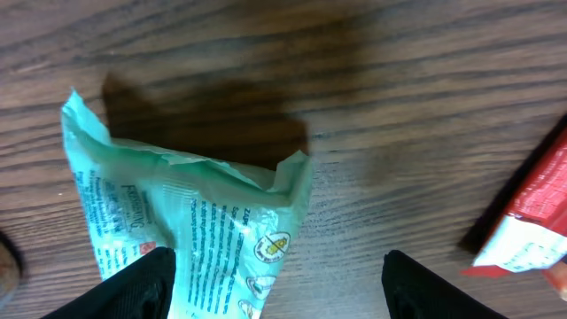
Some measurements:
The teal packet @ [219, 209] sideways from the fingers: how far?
left by 1.8 cm

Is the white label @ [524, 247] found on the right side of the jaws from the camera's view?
yes

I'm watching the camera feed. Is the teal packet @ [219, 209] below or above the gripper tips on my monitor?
above

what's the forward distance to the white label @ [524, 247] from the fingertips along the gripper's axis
1.5 cm

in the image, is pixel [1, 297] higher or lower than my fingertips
lower

